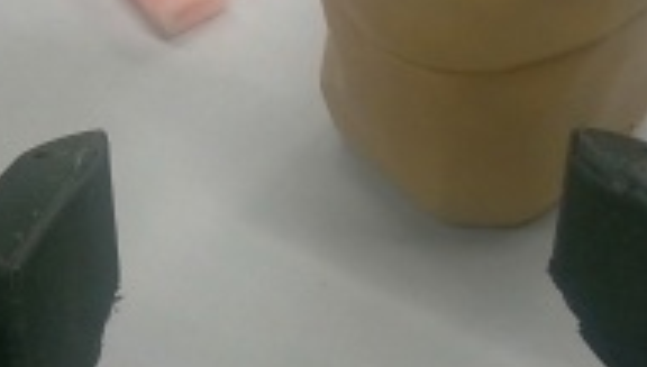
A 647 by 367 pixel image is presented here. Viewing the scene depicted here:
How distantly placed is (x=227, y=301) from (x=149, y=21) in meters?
0.113

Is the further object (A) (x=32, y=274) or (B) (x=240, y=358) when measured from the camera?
(B) (x=240, y=358)

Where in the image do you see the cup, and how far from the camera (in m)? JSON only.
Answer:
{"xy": [507, 35], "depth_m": 0.129}

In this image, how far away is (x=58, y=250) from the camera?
7.7 centimetres

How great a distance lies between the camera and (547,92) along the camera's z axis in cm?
14.3

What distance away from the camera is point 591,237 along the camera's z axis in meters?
0.096

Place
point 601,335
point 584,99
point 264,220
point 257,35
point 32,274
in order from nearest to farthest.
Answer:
point 32,274, point 601,335, point 584,99, point 264,220, point 257,35

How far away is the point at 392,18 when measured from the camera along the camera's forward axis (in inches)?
5.29

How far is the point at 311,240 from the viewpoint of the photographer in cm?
18.8

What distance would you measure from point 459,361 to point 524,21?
0.077 meters

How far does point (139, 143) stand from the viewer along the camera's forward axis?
214mm

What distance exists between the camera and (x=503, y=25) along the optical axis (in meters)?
0.127

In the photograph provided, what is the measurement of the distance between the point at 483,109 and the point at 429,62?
0.016m

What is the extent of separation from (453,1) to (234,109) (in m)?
0.105

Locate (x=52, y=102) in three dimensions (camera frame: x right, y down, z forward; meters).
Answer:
(-0.086, -0.026, 0.227)

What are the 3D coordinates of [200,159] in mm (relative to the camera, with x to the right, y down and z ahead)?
(-35, -7, 207)

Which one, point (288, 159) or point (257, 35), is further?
point (257, 35)

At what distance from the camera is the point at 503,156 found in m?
0.157
